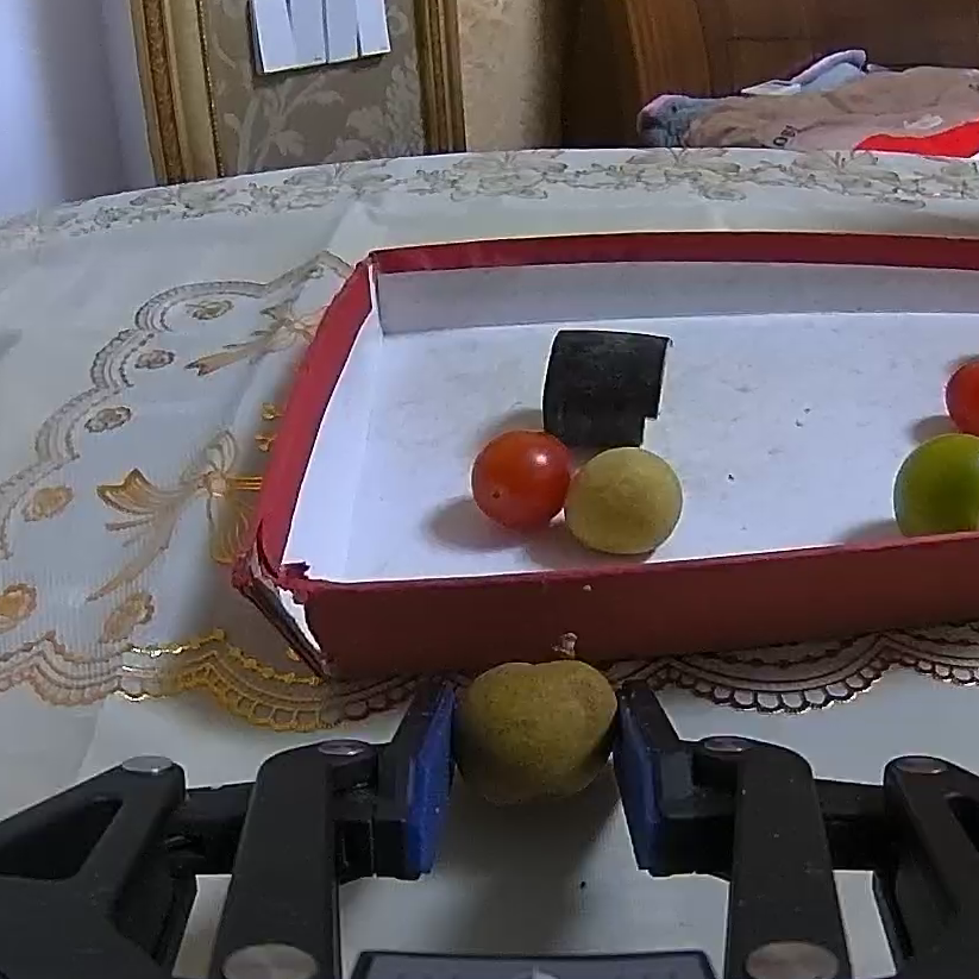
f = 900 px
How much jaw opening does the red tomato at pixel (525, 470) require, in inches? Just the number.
1.0
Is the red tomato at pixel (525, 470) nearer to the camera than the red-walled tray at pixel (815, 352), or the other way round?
red tomato
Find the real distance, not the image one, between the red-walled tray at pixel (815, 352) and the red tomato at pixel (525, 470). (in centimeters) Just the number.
15.1
